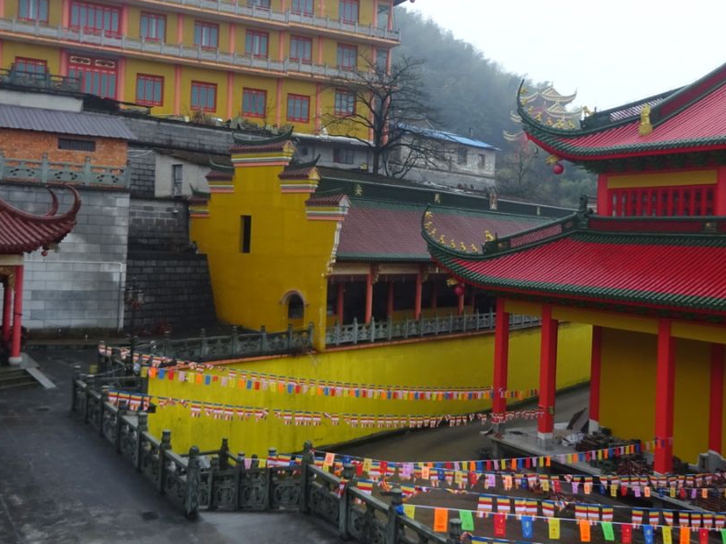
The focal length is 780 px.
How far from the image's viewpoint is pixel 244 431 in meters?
22.8

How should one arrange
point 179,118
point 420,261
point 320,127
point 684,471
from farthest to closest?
point 320,127
point 179,118
point 420,261
point 684,471

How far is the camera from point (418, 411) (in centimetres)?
2812

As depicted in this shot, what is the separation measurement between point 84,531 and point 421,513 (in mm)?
8129

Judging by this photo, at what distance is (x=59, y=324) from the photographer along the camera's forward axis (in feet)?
87.8

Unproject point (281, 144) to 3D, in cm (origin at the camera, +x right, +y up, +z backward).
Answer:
(-282, 444, -2679)

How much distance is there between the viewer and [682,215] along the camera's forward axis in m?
18.5

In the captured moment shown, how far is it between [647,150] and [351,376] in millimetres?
12339

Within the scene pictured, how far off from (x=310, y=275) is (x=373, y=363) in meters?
3.85

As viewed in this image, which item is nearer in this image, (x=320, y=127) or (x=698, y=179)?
(x=698, y=179)

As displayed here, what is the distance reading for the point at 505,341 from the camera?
21.9 m

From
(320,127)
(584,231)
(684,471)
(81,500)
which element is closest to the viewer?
(81,500)

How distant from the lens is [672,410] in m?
17.2

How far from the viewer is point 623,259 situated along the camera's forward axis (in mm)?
18669

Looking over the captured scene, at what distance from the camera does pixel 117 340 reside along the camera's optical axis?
87.8 ft

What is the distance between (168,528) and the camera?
1204cm

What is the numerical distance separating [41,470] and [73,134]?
17120 millimetres

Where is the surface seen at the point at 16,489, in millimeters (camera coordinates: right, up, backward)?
(-5755, -3602, -13001)

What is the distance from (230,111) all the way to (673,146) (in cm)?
3457

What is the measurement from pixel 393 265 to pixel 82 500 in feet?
54.3

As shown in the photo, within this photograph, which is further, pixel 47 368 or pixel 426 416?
pixel 426 416

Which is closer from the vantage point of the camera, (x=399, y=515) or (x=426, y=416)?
(x=399, y=515)

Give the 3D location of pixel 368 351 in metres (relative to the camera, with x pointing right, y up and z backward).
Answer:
(0.18, -2.70, -26.76)
